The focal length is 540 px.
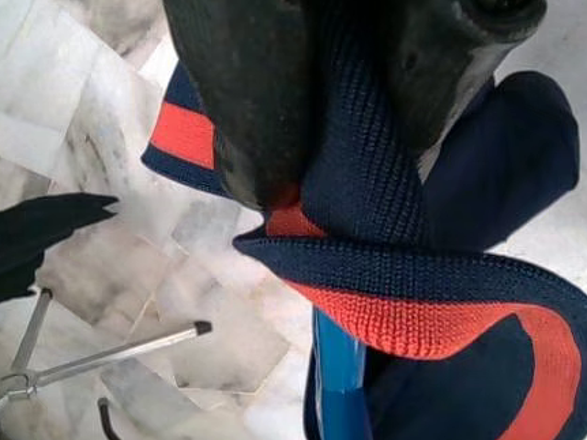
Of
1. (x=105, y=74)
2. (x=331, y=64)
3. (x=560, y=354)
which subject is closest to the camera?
(x=331, y=64)

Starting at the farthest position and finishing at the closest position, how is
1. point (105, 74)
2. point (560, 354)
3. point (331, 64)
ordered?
1. point (105, 74)
2. point (560, 354)
3. point (331, 64)

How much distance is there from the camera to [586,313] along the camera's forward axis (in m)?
0.083

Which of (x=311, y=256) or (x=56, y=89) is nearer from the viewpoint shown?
(x=311, y=256)

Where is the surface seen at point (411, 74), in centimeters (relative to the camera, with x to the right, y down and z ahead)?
(1.3, -1.6, 6.0)

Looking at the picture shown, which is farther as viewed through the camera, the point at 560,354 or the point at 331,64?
the point at 560,354

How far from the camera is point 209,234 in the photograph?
1030 mm

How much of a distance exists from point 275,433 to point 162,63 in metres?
0.766

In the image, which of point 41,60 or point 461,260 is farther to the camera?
point 41,60

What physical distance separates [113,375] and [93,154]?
0.534m

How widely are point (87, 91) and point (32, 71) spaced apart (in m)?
0.146

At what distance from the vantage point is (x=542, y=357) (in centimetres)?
10.4

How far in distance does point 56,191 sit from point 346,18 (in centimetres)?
122.0

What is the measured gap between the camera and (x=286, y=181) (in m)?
0.072

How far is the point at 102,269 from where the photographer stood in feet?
3.873

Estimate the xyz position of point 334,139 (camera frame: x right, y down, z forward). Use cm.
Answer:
(0.5, -0.9, 6.3)

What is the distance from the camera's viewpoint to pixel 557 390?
0.107m

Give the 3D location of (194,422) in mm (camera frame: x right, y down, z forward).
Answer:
(-224, 457, 1213)

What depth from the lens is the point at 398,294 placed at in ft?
0.207

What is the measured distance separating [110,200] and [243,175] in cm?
96.3

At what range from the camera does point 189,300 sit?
1.102 meters

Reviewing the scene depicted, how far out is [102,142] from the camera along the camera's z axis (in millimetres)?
1068
